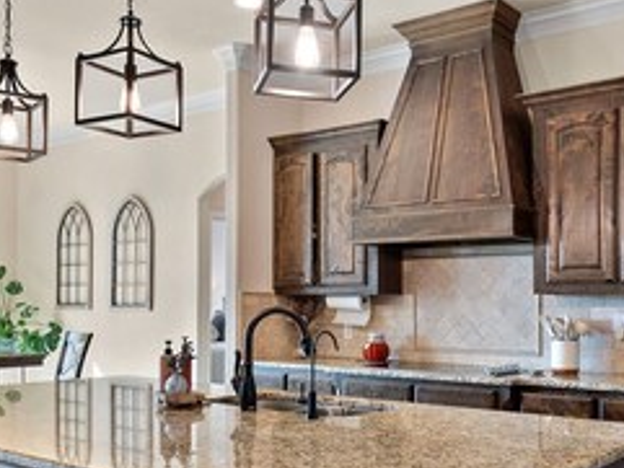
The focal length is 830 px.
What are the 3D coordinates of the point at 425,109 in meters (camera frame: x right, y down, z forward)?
(0.68, -0.72, 4.91)

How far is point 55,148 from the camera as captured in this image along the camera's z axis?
830cm

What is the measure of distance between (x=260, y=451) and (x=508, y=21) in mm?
3454

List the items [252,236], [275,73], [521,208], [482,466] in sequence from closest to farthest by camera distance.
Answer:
1. [482,466]
2. [275,73]
3. [521,208]
4. [252,236]

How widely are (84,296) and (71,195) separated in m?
1.01

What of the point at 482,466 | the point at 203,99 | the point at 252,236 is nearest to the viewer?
the point at 482,466

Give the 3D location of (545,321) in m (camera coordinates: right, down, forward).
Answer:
(1.36, 0.52, 4.71)

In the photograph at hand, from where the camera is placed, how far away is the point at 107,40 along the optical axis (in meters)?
5.54

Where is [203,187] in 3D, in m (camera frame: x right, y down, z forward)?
(-0.89, -0.37, 6.96)

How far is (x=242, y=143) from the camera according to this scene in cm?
571

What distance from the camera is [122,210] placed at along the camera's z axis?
25.0ft

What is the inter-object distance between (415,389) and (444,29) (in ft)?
6.87

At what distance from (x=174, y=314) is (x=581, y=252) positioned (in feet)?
12.5

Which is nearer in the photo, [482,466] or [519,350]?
[482,466]

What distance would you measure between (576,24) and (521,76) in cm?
42

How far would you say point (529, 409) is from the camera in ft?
13.2

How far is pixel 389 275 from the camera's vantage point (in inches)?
211

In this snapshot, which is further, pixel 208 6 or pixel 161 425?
pixel 208 6

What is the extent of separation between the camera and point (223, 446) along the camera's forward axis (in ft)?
7.33

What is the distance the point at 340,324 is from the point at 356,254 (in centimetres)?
67

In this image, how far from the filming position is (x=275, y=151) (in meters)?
5.84

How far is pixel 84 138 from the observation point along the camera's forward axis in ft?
26.5

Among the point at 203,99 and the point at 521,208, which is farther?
the point at 203,99
